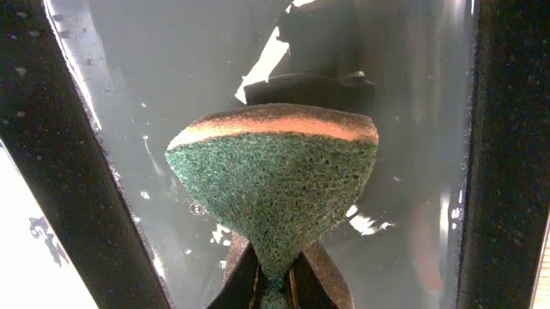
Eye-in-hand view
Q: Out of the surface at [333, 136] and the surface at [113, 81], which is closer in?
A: the surface at [333, 136]
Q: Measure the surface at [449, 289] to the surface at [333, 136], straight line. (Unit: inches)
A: 5.5 inches
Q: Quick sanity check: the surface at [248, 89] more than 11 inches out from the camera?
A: no
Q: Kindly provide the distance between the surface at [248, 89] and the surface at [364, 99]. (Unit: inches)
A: 2.0 inches
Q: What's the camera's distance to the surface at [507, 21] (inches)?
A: 3.6 inches
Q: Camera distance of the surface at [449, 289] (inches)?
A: 5.9 inches
